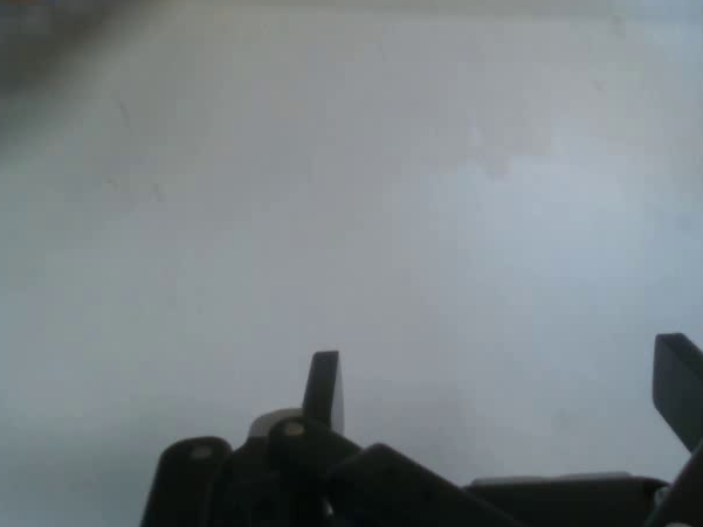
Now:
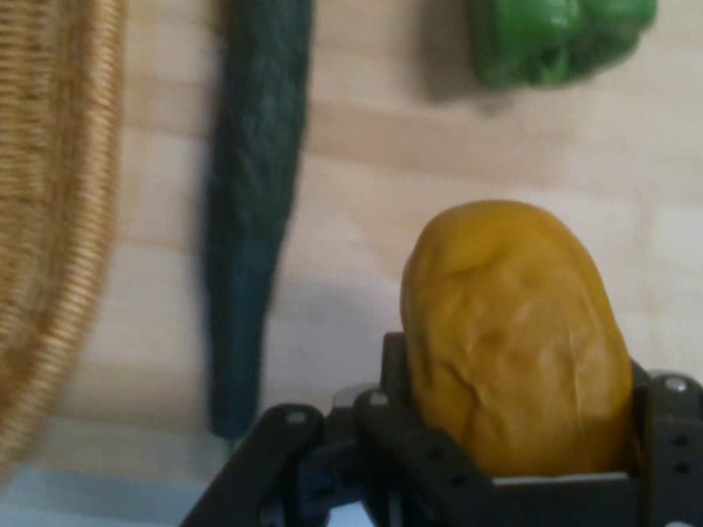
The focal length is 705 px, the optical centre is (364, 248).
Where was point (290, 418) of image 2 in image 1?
on the gripper
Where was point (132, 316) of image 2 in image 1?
out of view
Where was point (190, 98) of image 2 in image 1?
out of view
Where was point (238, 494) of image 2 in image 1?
on the gripper
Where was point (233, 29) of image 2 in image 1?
out of view
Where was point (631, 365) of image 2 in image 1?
out of view
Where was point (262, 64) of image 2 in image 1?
out of view
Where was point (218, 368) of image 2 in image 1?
out of view
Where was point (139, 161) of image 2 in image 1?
out of view
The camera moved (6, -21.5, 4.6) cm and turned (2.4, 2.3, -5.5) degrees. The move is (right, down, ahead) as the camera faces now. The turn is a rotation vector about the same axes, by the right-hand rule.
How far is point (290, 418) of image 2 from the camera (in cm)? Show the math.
Same point in image 1: it moves with the camera, so can't triangulate
Depth by eye ≈ 13.2 cm
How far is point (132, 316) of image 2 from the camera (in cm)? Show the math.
Same point in image 1: out of view, so can't triangulate
Depth by eye ≈ 28.5 cm
